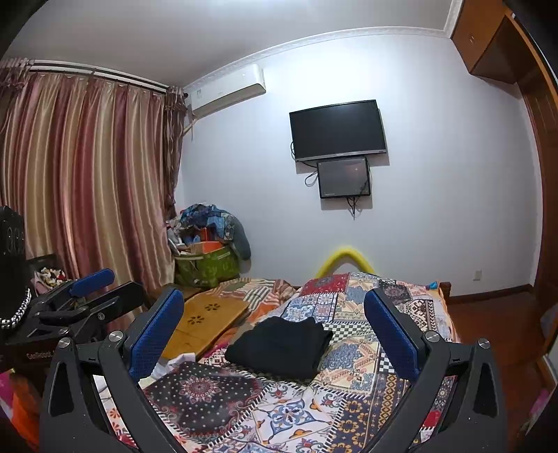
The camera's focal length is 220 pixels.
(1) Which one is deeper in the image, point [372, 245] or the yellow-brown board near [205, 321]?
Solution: Point [372, 245] sits farther back.
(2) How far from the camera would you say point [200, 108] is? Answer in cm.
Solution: 191.4 cm, roughly.
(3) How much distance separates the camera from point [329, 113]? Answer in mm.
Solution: Its depth is about 1462 mm.
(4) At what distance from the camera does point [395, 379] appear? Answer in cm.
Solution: It's 35.7 cm away.
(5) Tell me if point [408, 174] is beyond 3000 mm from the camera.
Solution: nope
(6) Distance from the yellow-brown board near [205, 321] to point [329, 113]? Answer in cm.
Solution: Looks like 162.3 cm.
